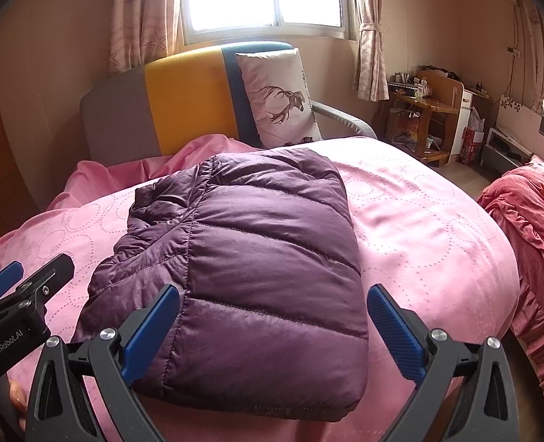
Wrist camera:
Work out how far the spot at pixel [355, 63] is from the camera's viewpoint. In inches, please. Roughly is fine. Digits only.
56
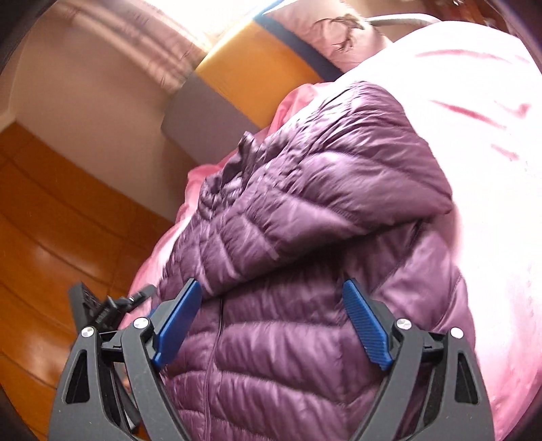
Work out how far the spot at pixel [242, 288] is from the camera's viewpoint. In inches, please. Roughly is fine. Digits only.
7
